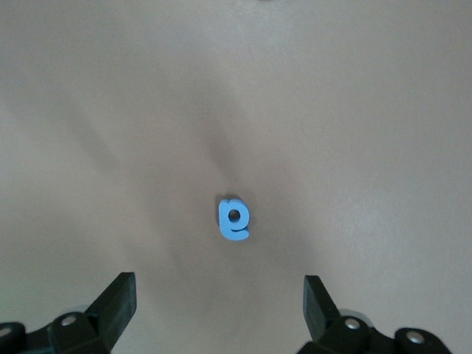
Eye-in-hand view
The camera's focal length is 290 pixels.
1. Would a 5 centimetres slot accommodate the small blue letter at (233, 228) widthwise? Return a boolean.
True
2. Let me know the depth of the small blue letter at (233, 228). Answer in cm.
22.7 centimetres.
